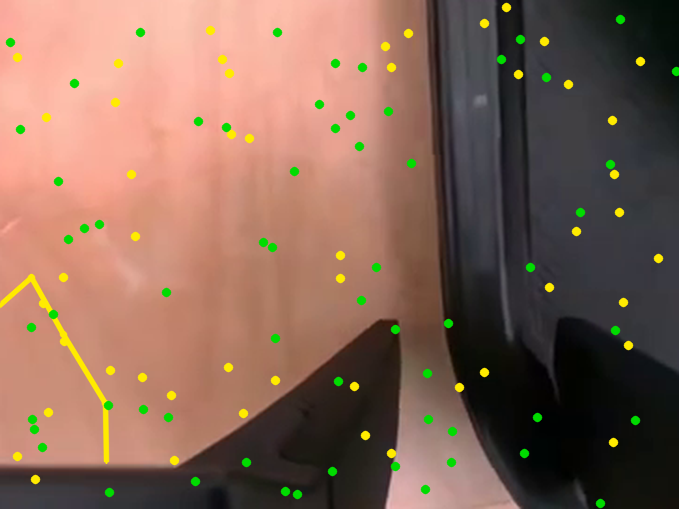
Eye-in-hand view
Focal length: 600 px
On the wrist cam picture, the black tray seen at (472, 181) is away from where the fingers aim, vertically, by thirty-two millimetres up.
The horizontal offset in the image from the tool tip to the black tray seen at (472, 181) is two millimetres to the left.
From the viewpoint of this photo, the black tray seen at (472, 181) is ninety-one millimetres away.
